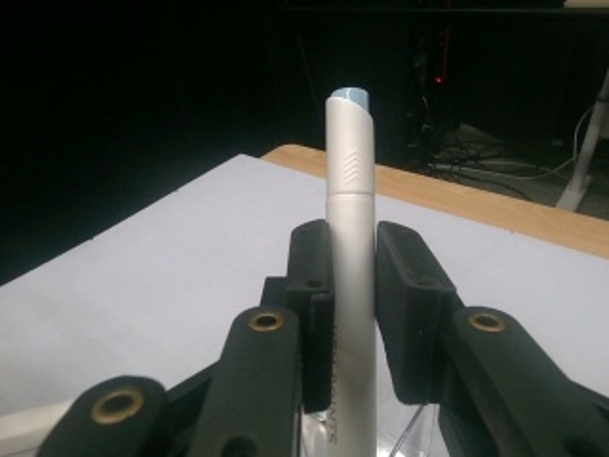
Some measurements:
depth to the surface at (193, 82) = 3.6 feet.
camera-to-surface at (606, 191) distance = 5.5 feet.
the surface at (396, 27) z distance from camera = 4.9 feet.
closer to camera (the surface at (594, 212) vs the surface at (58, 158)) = The surface at (58, 158).
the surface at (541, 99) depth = 5.4 feet.
